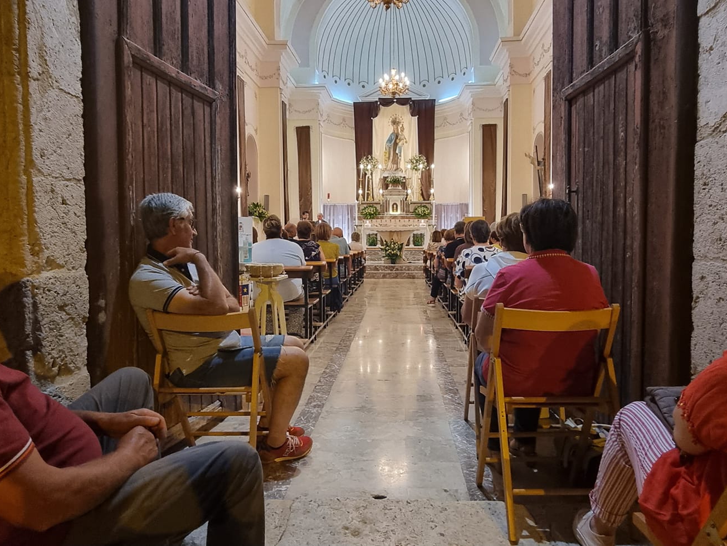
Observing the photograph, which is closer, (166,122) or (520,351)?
(520,351)

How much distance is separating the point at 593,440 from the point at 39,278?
2307 mm

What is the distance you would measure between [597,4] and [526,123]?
351 inches

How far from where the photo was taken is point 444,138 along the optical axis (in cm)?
1644

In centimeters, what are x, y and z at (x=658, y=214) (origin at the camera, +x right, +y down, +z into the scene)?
(120, -24, 214)

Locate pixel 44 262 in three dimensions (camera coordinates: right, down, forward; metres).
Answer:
(-1.05, -0.04, 1.94)

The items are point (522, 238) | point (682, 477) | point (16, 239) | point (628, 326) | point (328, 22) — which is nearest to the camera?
point (682, 477)

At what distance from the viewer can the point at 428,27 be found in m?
16.1

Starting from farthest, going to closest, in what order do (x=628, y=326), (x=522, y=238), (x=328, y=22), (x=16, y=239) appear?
(x=328, y=22) > (x=522, y=238) > (x=628, y=326) > (x=16, y=239)

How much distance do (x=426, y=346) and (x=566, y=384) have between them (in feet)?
9.89

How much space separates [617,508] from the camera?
1.57 meters

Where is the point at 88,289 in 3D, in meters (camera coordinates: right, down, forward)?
(-1.05, 0.06, 2.22)

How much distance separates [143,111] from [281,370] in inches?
51.4

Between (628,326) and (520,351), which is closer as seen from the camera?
(520,351)

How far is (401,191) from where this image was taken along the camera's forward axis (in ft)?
50.7

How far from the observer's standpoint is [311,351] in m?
4.92

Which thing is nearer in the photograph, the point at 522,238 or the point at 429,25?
the point at 522,238

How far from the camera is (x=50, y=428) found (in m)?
1.26

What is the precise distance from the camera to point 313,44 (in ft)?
47.7

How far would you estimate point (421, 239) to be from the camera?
14.4 m

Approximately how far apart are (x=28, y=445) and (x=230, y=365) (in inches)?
52.4

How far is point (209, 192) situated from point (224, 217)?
0.72ft

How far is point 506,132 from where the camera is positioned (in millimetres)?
12047
